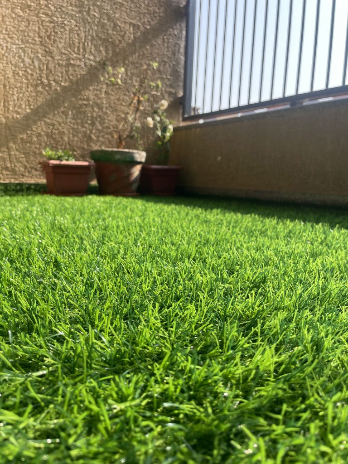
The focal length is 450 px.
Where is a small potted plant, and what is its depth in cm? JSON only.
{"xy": [120, 158], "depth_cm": 233.6}
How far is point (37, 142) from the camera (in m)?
2.414
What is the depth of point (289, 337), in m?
0.931
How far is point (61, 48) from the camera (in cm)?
241.1
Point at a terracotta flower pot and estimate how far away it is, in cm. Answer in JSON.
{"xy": [118, 170], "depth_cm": 235.6}
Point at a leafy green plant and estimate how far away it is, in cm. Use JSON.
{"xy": [134, 100], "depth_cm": 260.4}
